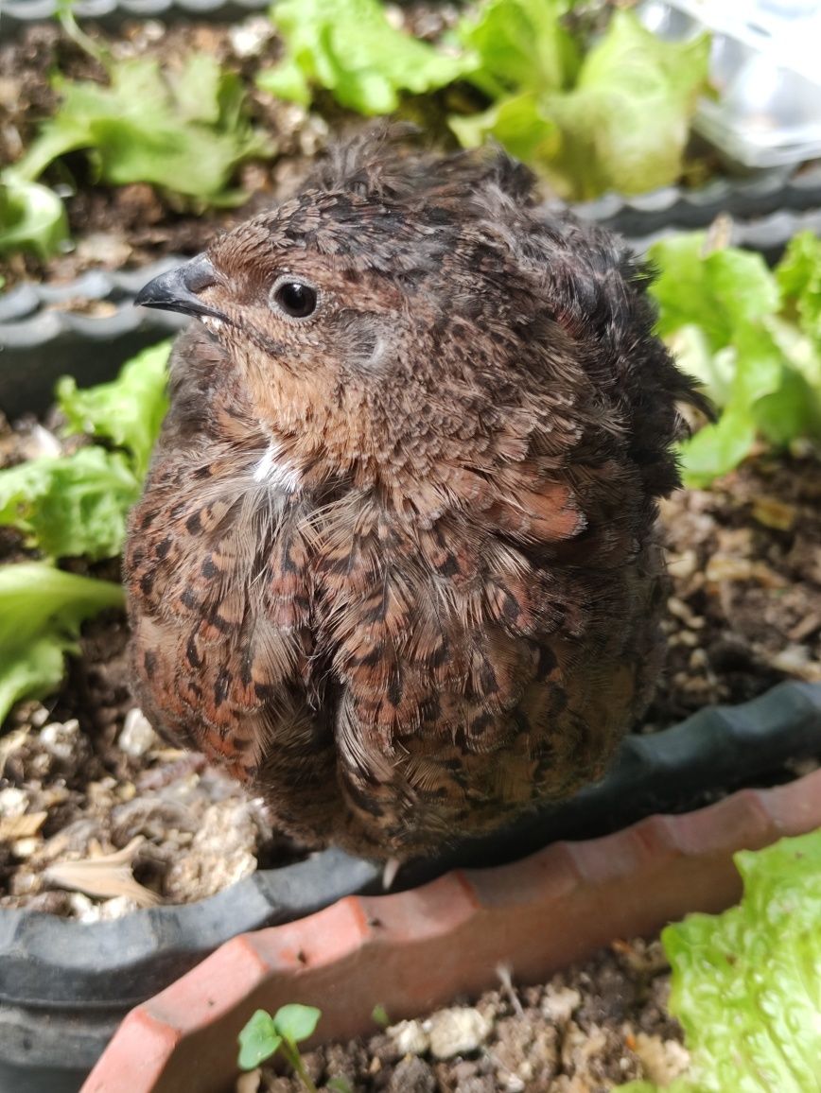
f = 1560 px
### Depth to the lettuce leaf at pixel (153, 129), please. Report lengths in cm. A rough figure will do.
Its depth is about 42 centimeters.

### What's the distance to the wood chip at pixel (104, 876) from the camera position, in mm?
280 millimeters, roughly.

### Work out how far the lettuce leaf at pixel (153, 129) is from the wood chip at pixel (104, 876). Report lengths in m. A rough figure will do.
Estimated: 0.22 meters.

